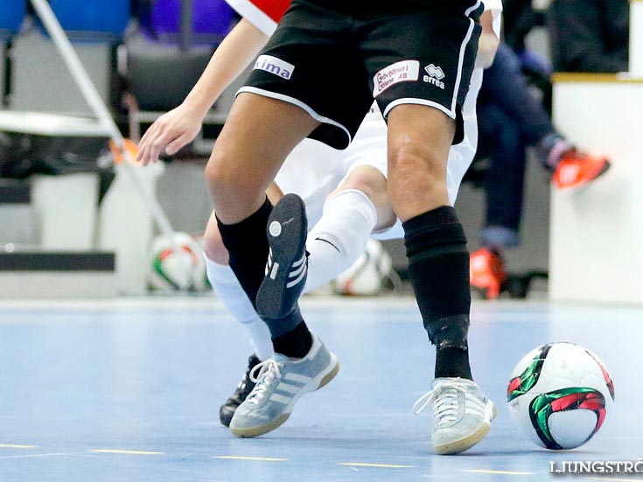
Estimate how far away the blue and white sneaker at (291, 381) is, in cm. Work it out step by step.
Opposite edges: (230, 431), (326, 345)
Actual size parallel to the image plane ≈ 27.9 cm
Apparent size = √((326 − 230)² + (431 − 345)²) = 129 px
Focal length ≈ 3350 px
Distance = focal length × actual size / apparent size = 3350 × 27.9 / 129 = 724.5 cm
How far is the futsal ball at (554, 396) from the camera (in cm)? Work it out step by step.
Opposite edges: (506, 395), (614, 395)
Actual size parallel to the image plane ≈ 21.3 cm
Apparent size = 614 − 506 = 108 px
Distance = focal length × actual size / apparent size = 3350 × 21.3 / 108 = 660.7 cm
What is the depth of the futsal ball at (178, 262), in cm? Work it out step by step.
Opposite edges: (178, 232), (178, 292)
Actual size parallel to the image plane ≈ 25.9 cm
Apparent size = 292 − 232 = 60 px
Distance = focal length × actual size / apparent size = 3350 × 25.9 / 60 = 1446.1 cm
